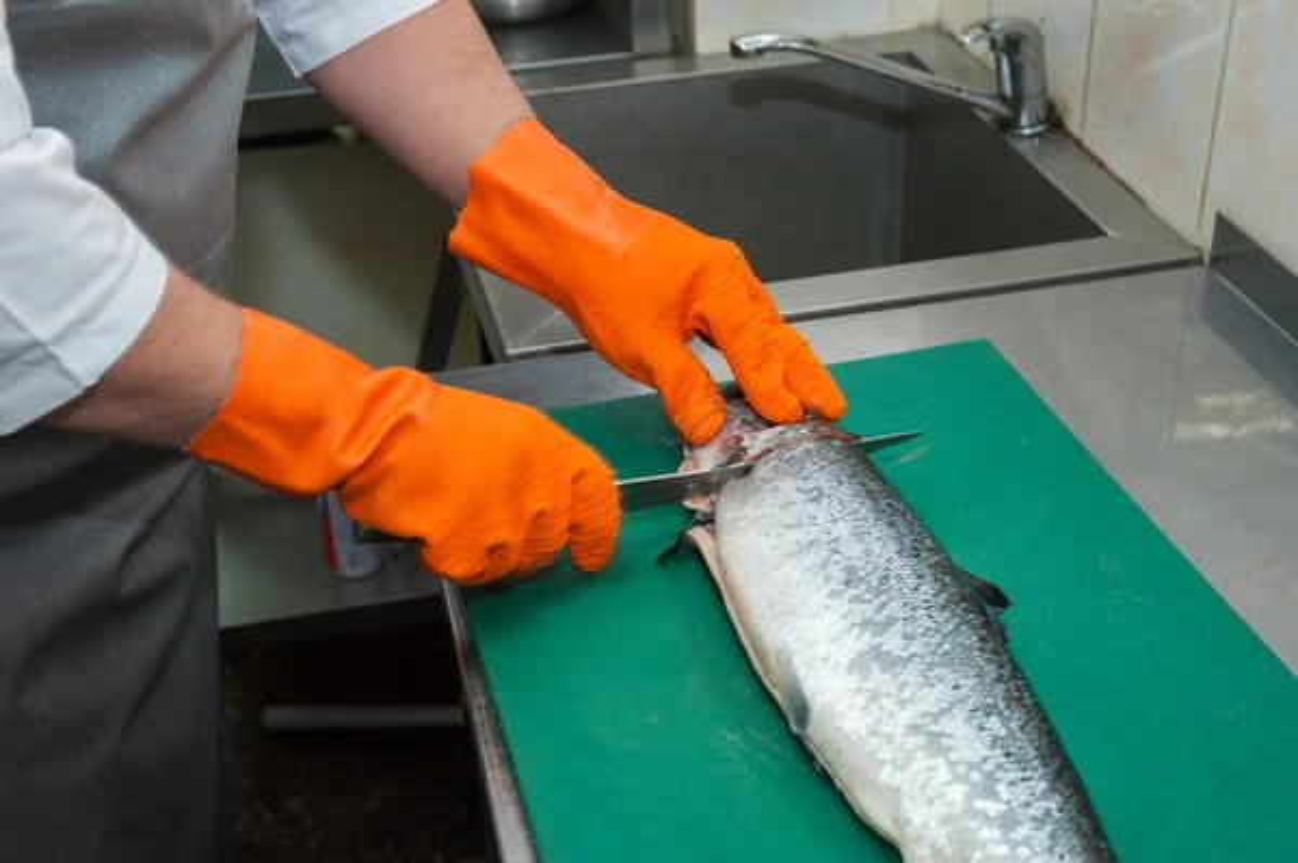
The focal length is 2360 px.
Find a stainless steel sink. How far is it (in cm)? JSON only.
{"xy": [831, 180], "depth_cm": 198.1}
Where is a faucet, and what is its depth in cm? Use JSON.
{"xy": [1000, 40], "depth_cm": 177.0}
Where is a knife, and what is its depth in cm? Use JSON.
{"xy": [669, 487], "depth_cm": 140.2}
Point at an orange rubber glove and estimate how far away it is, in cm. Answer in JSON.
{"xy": [414, 457], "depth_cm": 131.2}
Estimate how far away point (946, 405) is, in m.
1.513
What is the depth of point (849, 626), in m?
1.277
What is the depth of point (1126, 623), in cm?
133.8
